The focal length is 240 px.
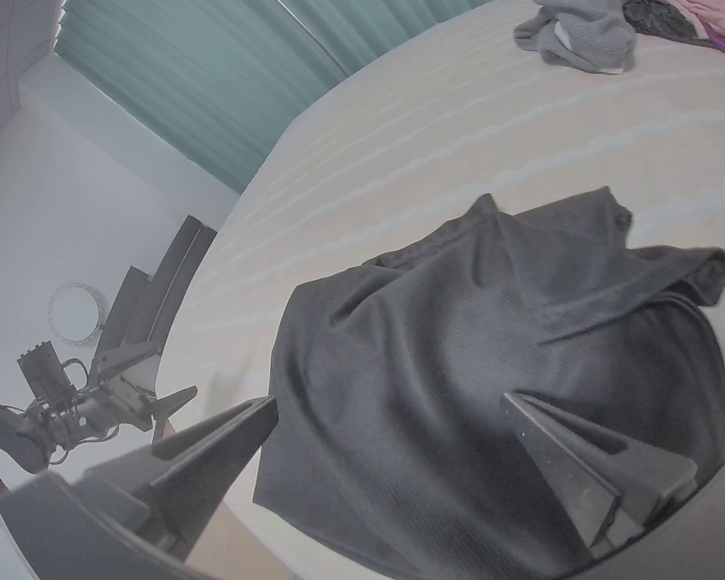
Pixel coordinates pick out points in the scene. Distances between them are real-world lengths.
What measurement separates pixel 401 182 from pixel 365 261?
0.105 metres

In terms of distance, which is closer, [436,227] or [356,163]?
[436,227]

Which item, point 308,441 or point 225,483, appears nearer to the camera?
point 225,483

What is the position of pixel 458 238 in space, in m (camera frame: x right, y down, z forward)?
(0.064, -0.034, 0.154)

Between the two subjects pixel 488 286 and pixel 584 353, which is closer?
pixel 584 353

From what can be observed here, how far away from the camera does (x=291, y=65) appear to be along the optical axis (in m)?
1.119

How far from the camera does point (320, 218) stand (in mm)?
329

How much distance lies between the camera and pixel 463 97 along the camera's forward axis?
25.1 cm

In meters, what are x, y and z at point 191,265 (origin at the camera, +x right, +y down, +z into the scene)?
(-1.511, -0.196, 1.924)

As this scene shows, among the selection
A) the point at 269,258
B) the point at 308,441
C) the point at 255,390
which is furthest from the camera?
the point at 269,258

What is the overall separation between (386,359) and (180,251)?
2389mm

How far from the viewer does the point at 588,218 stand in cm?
9.8

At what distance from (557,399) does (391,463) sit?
0.283ft

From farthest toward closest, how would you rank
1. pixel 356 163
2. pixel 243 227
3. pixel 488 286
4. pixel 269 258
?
pixel 243 227, pixel 269 258, pixel 356 163, pixel 488 286

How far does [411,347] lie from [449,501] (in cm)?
8.0

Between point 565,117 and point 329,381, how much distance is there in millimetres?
294

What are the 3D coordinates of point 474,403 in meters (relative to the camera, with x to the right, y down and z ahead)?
(0.052, 0.055, 0.104)

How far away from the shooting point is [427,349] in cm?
13.0

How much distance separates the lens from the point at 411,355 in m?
0.131

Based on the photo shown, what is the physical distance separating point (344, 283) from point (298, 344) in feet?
0.216

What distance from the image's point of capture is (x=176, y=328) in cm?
65.3

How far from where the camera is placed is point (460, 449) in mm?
98

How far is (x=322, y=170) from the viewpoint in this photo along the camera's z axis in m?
0.419
